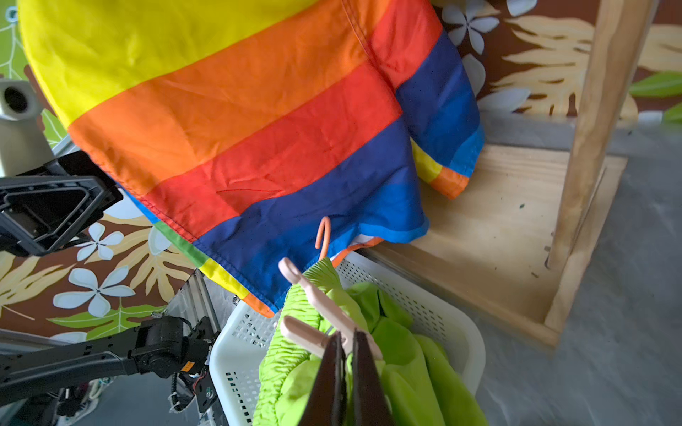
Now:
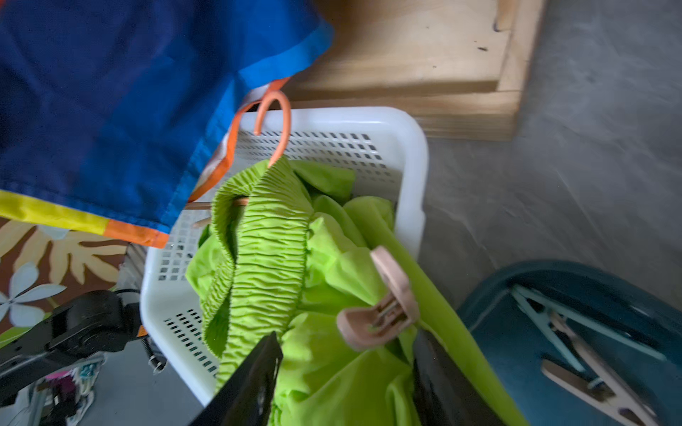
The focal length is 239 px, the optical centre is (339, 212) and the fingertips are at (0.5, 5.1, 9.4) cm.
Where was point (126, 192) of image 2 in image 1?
[265, 277]
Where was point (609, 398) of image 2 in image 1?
out of view
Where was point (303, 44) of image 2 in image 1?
[410, 232]
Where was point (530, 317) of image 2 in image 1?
out of view
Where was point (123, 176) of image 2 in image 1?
[268, 266]
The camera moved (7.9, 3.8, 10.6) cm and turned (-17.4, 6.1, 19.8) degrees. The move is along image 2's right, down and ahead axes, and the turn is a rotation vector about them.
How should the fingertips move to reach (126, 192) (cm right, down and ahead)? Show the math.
Match in image 1: (265, 277)
Lens distortion: small
Corrected for the turn = (265, 277) rotated by (17.4, -6.1, -19.8) degrees = (255, 230)
Shift in x = 255 − 126 = 129 px
Pixels from centre = 255 − 339 = -84 px
Depth = (focal length × move right − pixels from centre × move ahead) ÷ shift = (239 × 7.9 − (-84) × 10.6) ÷ 129 = (1888.1 − (-890.4)) ÷ 129 = 2778.5 ÷ 129 = 21.5 cm
Right of the camera ≈ -19.2 cm
Down from the camera ≈ -1.6 cm
From the fingertips = (right, down, depth) − fingertips = (-19.2, -1.6, 21.5) − (0.5, 5.1, 9.4) = (-19.7, -6.7, 12.1) cm
Is that point where the fingertips would close? no
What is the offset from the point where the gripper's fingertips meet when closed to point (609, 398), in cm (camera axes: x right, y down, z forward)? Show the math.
Match in image 1: out of view, so can't triangulate
Depth by eye ≈ 14.9 cm
Right of the camera ≈ 16.9 cm
Down from the camera ≈ 10.9 cm
From the fingertips = (right, down, depth) − fingertips = (16.9, 10.9, 14.9) − (0.5, 5.1, 9.4) = (16.4, 5.8, 5.5) cm
Is that point where the fingertips would close? no
